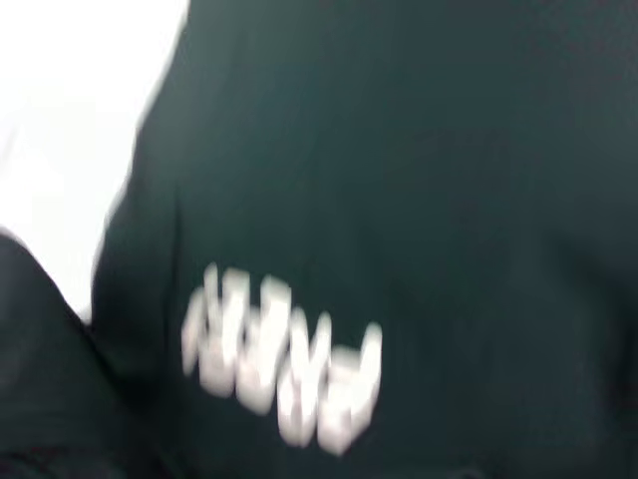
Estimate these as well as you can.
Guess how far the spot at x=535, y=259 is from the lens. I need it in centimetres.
About 29.1 centimetres from the camera.

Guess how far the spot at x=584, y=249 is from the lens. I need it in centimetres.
About 27.7 centimetres from the camera.

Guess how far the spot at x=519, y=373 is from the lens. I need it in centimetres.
About 27.6 centimetres from the camera.

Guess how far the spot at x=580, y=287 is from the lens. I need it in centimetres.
About 27.3 centimetres from the camera.

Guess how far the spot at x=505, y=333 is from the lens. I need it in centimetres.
About 28.8 centimetres from the camera.

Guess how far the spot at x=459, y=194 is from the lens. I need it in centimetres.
About 33.2 centimetres from the camera.

